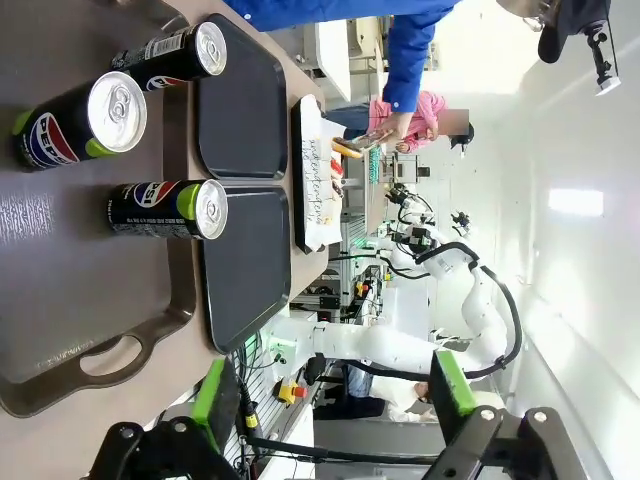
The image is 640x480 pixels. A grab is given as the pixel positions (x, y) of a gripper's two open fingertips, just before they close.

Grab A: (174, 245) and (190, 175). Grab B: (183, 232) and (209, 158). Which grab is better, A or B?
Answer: A

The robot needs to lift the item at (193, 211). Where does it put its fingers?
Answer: [[182, 170], [185, 250]]

